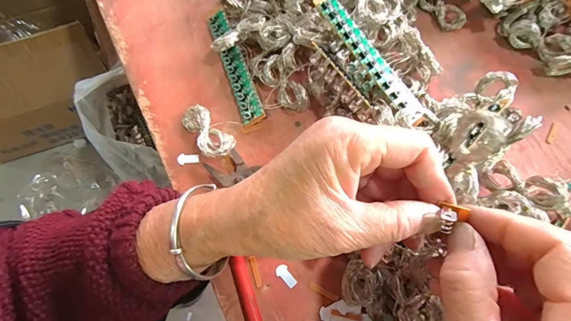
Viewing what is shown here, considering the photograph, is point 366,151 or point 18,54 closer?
point 366,151

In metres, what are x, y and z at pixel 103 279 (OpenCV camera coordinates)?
(-0.110, 0.072, 0.189)

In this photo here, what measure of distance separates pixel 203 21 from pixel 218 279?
244 mm

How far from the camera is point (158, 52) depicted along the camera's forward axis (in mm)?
304

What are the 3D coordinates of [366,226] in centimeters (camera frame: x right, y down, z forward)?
(3.8, 3.1, 15.9)

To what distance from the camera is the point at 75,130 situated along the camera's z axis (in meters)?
0.787

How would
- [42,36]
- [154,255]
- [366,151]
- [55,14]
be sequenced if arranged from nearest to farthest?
[366,151]
[154,255]
[42,36]
[55,14]

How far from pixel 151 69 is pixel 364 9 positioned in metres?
0.196

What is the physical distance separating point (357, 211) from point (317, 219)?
0.020 metres

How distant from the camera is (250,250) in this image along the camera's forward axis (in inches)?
6.59

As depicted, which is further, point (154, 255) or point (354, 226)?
point (154, 255)

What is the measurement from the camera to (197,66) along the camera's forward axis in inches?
11.95

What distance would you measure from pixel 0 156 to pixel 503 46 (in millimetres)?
1035

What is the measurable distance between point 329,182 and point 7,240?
244 mm

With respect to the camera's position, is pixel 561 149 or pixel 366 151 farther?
pixel 561 149

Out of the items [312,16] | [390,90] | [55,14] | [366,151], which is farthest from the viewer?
[55,14]

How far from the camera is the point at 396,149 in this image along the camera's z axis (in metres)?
0.157

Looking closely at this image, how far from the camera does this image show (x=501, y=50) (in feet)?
1.090

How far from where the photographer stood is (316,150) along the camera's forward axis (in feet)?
0.509

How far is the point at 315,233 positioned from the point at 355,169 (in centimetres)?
3.5

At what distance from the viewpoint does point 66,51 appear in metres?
0.628

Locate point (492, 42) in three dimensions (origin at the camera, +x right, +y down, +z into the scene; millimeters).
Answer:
(201, -116, 335)

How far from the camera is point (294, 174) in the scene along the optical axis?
0.158 metres
